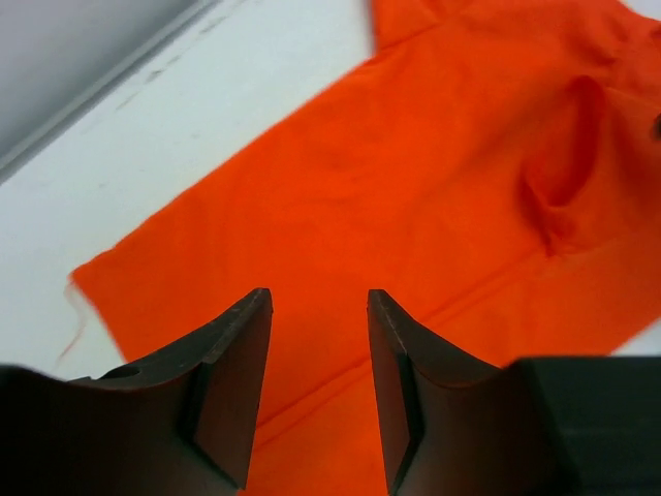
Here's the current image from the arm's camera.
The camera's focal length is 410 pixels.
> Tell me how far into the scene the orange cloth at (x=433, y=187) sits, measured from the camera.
About 35.8 centimetres
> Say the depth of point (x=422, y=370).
About 7.2 centimetres
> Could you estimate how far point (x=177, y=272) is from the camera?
About 37.3 centimetres
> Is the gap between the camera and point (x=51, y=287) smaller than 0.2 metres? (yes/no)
No
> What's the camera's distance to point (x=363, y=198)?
About 36.4 centimetres
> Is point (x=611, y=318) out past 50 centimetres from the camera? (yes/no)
No
